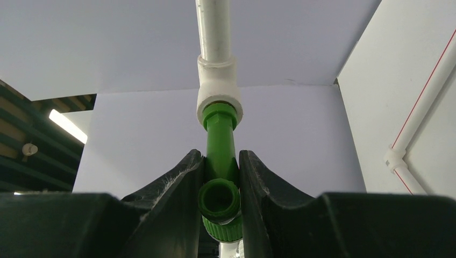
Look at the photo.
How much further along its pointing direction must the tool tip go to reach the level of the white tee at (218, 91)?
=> 53 millimeters.
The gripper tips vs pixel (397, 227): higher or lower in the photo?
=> The gripper tips are higher in the photo.
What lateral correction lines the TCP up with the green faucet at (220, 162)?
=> Left: 1 millimeter.
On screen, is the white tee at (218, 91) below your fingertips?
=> No.
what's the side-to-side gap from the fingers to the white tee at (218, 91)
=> Left: 4 millimeters.
